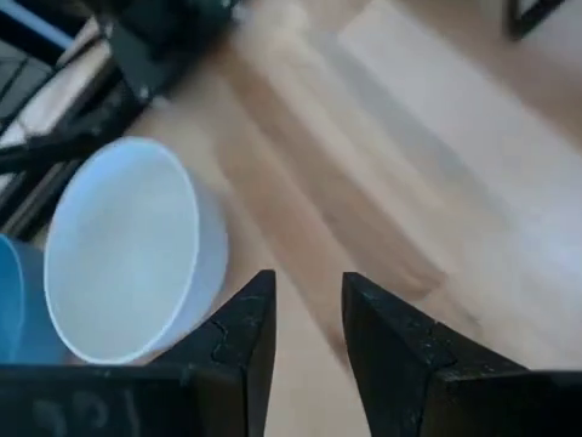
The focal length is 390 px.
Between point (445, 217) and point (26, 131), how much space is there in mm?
499

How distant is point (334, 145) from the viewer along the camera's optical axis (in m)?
0.282

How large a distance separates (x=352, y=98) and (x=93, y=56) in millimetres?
330

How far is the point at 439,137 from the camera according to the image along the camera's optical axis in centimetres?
24.8

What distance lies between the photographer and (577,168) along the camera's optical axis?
0.692ft

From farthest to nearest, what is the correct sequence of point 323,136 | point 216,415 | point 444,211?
point 323,136
point 444,211
point 216,415

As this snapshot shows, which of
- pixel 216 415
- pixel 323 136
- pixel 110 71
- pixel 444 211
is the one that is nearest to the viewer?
pixel 216 415

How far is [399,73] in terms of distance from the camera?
27.0 cm

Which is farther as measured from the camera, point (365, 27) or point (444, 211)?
point (365, 27)

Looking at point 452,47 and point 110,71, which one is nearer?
point 452,47

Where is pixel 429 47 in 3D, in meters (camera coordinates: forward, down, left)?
(0.263, -0.113, -0.092)

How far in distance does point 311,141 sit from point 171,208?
0.122 meters

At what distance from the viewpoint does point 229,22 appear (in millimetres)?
357

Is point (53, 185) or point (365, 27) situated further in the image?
point (53, 185)

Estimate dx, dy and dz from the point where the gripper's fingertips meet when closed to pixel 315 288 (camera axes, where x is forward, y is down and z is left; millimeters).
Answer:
(156, 28, -11)

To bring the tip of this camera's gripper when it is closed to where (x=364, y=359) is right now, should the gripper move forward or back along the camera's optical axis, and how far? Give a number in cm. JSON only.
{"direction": "back", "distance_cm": 2.4}

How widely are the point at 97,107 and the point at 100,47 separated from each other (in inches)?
3.54

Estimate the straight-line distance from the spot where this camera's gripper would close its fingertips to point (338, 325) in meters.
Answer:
0.153

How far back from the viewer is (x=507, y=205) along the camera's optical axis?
0.223 m

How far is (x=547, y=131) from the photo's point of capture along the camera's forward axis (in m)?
0.221

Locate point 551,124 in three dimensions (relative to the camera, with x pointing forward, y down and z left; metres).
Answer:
(0.221, -0.052, -0.143)

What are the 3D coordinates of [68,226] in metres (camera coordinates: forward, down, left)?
(0.310, 0.006, 0.181)

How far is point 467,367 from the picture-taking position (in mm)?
58

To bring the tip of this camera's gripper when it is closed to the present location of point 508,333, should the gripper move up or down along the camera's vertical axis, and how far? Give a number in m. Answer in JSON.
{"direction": "down", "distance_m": 0.041}

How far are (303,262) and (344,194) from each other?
0.054 meters

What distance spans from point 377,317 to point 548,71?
0.224m

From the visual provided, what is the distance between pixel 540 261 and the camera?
210mm
